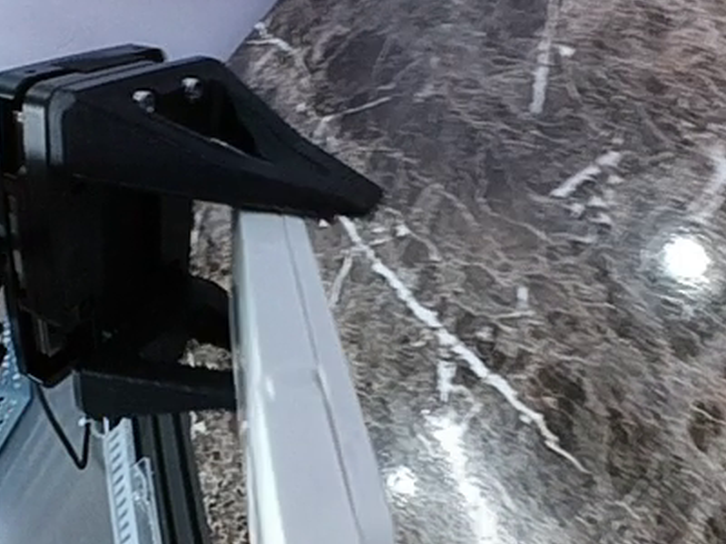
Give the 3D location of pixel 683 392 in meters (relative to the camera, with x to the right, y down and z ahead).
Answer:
(0.127, 0.046, 0.221)

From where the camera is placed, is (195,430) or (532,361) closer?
(532,361)

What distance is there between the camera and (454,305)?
0.316 metres

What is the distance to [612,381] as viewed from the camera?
24.4 centimetres

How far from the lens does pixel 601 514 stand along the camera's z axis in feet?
0.739

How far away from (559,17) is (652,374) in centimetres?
21.3

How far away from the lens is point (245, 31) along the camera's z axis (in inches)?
24.75

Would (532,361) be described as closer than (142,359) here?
No

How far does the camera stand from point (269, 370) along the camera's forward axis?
95mm

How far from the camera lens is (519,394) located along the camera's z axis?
271 millimetres

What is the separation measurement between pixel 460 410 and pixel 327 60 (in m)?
0.314

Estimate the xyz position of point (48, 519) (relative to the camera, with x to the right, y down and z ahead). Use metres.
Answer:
(-0.327, 0.257, 0.555)

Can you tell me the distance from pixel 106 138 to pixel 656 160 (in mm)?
234

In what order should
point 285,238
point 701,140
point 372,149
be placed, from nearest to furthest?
point 285,238 → point 701,140 → point 372,149

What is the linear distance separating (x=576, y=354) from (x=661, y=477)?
6.7 cm

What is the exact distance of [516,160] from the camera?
12.56 inches

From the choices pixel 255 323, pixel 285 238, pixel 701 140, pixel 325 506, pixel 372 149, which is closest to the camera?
pixel 325 506

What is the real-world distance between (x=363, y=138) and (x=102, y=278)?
269 millimetres

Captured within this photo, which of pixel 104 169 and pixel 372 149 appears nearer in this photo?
pixel 104 169

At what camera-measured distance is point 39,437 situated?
63.4 centimetres

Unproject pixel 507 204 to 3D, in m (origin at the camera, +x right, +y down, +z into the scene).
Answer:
(0.074, -0.035, 0.315)

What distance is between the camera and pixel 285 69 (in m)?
0.528

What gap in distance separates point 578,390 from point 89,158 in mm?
210
